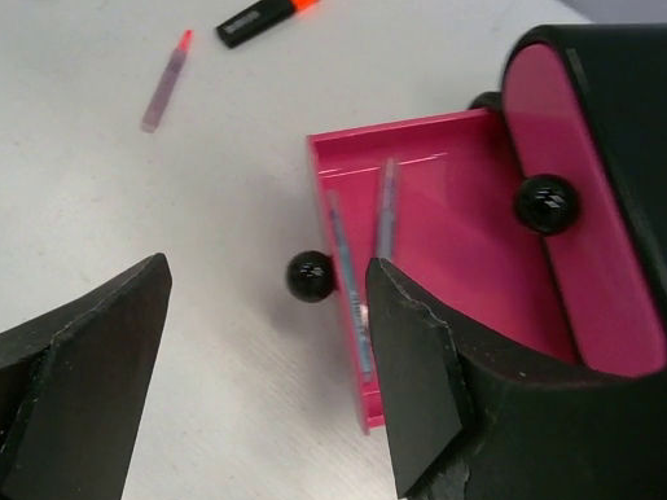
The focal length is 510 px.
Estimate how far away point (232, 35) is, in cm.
43.8
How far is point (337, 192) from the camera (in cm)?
33.0
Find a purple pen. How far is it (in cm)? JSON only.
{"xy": [165, 88], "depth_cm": 42.0}
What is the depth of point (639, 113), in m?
0.232
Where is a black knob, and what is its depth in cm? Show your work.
Position in the image: (544, 202)
Opposite edges: (533, 231), (560, 177)
Size in pixels = √((560 - 533)² + (231 - 177)²) = 60 px
Physical size ≈ 2.8 cm
Depth = focal length × physical size / size in pixels = 510 × 2.8 / 60 = 23.8 cm
